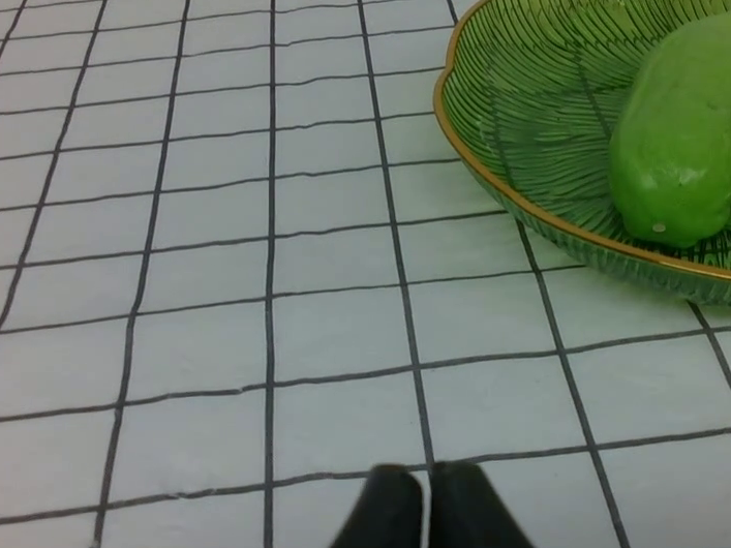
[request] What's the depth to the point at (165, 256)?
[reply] Roughly 35.7 centimetres.
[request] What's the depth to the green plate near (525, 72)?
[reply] Roughly 41.5 centimetres.
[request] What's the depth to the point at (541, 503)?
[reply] Roughly 25.8 centimetres.
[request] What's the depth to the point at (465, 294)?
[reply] Roughly 32.5 centimetres.
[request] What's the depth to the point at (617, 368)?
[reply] Roughly 29.3 centimetres.
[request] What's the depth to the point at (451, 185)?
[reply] Roughly 37.5 centimetres.
